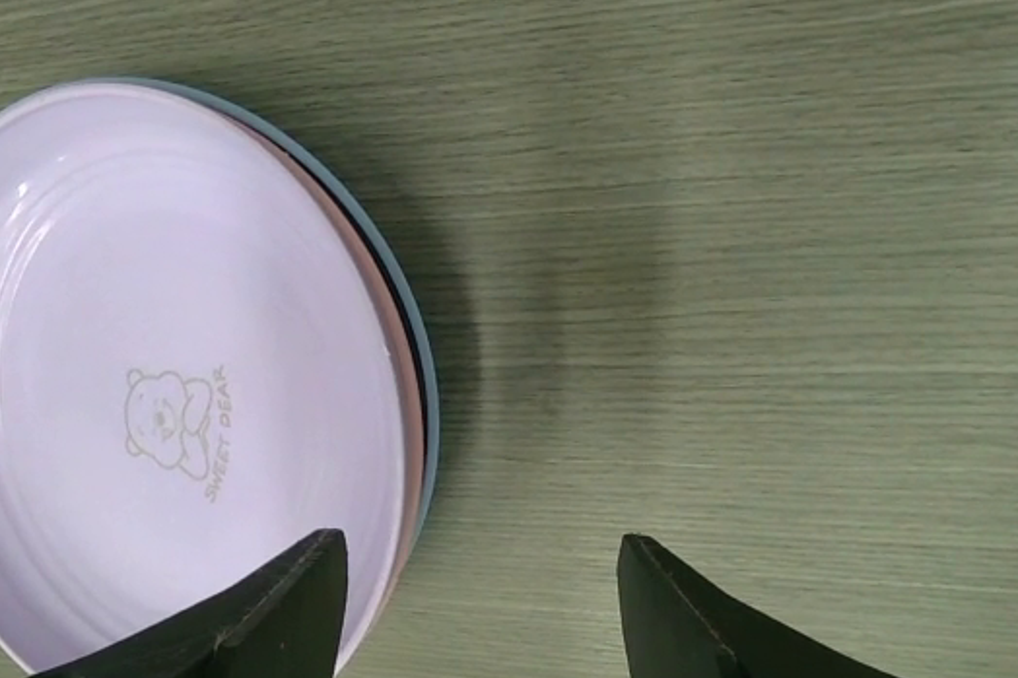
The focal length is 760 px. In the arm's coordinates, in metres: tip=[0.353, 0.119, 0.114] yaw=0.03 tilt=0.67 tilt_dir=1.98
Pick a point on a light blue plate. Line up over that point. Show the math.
Light blue plate: pixel (189, 94)
Going straight down, the gripper lands at: (568, 438)
Gap right in the picture ≈ -0.102 m
Gap up in the picture ≈ 0.096 m
Picture right, in the arm's axes = (cos(yaw), sin(yaw)) = (cos(0.03), sin(0.03)) = (1.000, 0.030)
Picture up, in the arm's axes = (-sin(yaw), cos(yaw)) = (-0.030, 1.000)
Move = gap right × picture right + gap up × picture up = -0.102 × (1.000, 0.030) + 0.096 × (-0.030, 1.000) = (-0.105, 0.093) m
New position = tip + move = (0.353, 0.119) + (-0.105, 0.093) = (0.248, 0.212) m
Distance to move = √((-0.105)² + 0.093²) = 0.140 m
Lined up to begin with (within 0.02 m)? 0.140 ≥ 0.02, so no
